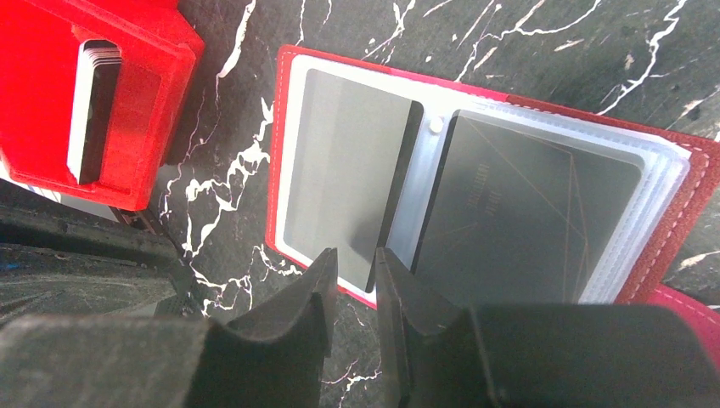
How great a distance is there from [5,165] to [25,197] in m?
0.13

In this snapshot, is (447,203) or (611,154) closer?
(611,154)

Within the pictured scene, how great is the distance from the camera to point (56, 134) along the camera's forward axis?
0.715ft

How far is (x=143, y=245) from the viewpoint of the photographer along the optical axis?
0.452 ft

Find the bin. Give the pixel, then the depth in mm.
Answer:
(52, 59), 221 mm

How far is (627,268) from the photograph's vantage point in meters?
0.10

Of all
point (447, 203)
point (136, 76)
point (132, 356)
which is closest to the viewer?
point (132, 356)

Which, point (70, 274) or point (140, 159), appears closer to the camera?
point (70, 274)

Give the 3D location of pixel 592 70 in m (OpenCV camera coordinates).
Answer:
(0.067, -0.040, 0.105)

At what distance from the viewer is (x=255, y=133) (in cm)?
19.5

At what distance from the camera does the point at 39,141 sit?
0.21 m

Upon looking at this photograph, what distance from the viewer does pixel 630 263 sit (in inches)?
3.99

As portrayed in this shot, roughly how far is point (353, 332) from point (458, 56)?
0.447ft

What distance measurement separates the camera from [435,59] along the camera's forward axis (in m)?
0.13

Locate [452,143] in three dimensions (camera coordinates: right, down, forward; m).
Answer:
(0.030, -0.021, 0.121)

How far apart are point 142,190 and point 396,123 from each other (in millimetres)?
172

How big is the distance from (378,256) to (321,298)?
2.8cm

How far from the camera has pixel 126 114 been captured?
0.617 ft
